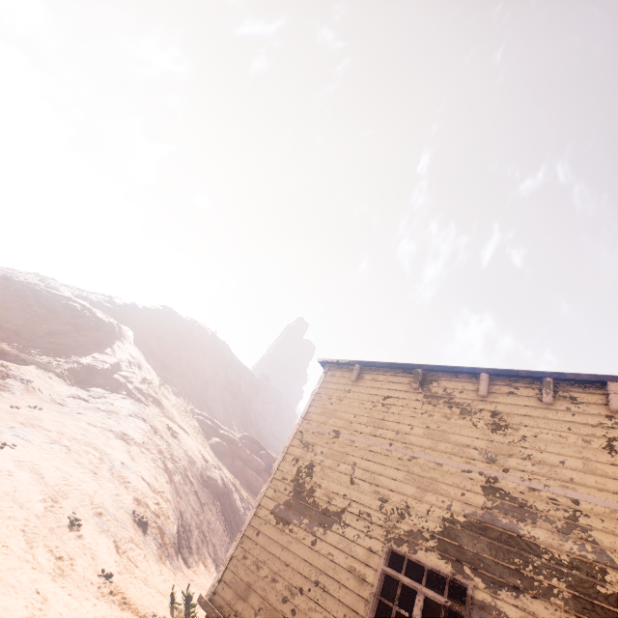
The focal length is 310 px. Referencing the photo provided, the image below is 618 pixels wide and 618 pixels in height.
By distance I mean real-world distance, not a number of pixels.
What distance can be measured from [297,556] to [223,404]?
4630 centimetres

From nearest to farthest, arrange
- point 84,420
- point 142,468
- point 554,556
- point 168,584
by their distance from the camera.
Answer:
point 554,556
point 168,584
point 142,468
point 84,420

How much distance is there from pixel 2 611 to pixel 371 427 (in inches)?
269

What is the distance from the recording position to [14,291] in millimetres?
26812

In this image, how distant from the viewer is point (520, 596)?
4.27m

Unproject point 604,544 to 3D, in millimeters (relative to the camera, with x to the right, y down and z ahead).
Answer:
(4048, 3216, 4227)

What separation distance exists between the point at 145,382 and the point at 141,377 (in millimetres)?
1721

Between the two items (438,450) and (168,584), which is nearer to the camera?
(438,450)

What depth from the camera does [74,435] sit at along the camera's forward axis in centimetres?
1354

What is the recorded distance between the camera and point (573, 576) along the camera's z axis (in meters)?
4.15

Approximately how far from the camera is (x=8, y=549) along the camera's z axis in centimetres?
601

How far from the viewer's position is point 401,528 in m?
5.56

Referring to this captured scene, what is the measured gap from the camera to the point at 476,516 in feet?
16.9

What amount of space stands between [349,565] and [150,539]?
858 centimetres

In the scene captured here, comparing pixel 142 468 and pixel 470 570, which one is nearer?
pixel 470 570

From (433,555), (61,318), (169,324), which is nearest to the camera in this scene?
(433,555)

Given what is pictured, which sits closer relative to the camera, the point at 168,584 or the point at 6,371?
the point at 168,584

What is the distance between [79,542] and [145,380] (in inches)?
779

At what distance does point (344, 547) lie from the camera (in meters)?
5.79

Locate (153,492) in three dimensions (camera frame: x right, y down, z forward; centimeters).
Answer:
(-655, 773, 1298)

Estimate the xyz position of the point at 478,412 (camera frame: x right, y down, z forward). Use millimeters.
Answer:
(3496, 2142, 6375)

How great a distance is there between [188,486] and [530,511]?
17.3m

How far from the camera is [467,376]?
707 centimetres
